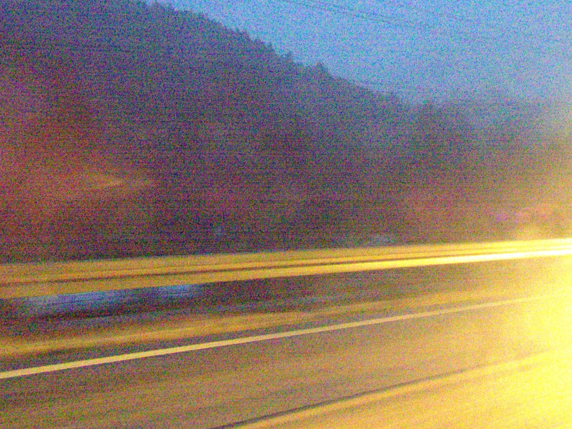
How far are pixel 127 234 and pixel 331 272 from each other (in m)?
14.9

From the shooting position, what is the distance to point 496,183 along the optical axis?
3446 cm

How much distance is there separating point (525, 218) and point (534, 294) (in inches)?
926

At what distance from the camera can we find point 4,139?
16.8 m

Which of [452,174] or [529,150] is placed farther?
[529,150]

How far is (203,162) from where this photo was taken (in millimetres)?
20973

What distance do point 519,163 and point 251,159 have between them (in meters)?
24.5

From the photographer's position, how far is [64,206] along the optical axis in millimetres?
18684

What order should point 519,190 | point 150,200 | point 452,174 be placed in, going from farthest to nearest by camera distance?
1. point 519,190
2. point 452,174
3. point 150,200

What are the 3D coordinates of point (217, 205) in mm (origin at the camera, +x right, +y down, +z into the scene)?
(-2656, -363, 18539)

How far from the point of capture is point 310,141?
20.4 metres

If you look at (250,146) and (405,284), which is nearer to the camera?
(405,284)

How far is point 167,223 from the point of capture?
20111 millimetres

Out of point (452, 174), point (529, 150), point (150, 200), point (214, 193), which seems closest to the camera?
point (214, 193)

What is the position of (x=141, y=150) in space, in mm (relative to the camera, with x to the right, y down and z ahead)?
(-5805, -2545, 19530)

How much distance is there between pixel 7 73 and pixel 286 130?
9615 millimetres

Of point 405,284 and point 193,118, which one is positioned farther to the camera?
point 193,118

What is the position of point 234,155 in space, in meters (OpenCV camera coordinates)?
(-2.23, -2.49, 20.38)

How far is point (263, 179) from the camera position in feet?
66.0

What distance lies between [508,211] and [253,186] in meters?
16.0

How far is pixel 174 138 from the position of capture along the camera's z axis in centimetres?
1871

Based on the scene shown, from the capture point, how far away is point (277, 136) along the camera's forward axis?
800 inches

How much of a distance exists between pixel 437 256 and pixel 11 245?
1606 centimetres
